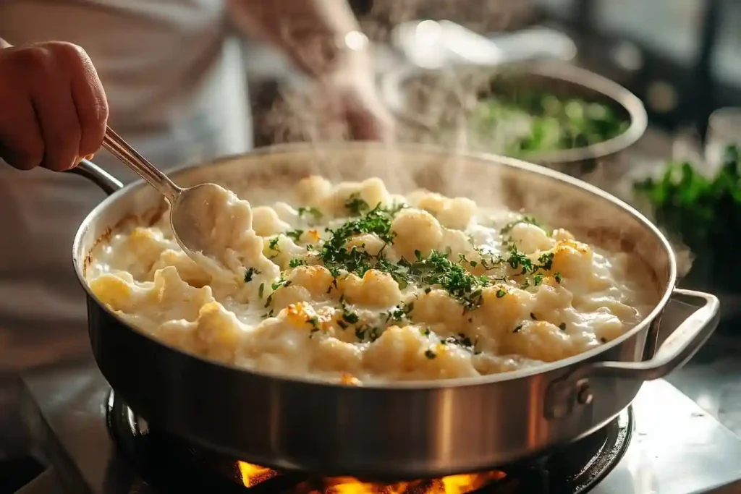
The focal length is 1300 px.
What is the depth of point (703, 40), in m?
1.153
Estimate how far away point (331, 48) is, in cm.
95.9
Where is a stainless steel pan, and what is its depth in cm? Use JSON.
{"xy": [415, 406], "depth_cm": 55.9}
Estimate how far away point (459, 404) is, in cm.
56.2
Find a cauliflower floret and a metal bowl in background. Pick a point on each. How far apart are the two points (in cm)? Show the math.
Cauliflower floret: at (538, 341), depth ≈ 63.5 cm
Metal bowl in background: at (461, 95), depth ≈ 111.7 cm
Difference in the image plane ≈ 17.6 cm
Depth difference = 111.7 - 63.5 = 48.2 cm
Straight-line distance = √(difference in the image plane² + depth difference²) = √(17.6² + 48.2²) = 51.3 cm
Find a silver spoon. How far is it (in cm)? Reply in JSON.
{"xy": [177, 197], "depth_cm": 70.7}
